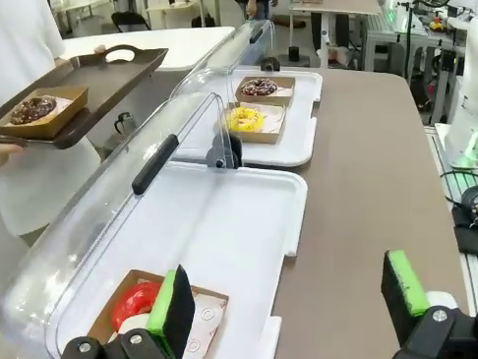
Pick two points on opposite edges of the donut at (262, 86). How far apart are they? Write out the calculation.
True size ≈ 8.7 cm
Opposite edges: (242, 87), (276, 87)
Size in pixels = 276 - 242 = 34 px
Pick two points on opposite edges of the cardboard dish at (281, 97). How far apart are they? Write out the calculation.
True size ≈ 14.8 cm
Opposite edges: (238, 86), (293, 92)
Size in pixels = √((293 - 238)² + (92 - 86)²) = 55 px
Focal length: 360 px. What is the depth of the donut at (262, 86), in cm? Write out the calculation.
Depth = focal length · true size / size in pixels = 360 · 8.7 / 34 = 92.1 cm
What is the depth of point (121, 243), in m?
0.520
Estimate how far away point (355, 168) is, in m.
0.655
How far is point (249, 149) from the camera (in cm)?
70.5
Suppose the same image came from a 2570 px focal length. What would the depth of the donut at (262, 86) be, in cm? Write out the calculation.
Depth = focal length · true size / size in pixels = 2570 · 8.7 / 34 = 657.6 cm
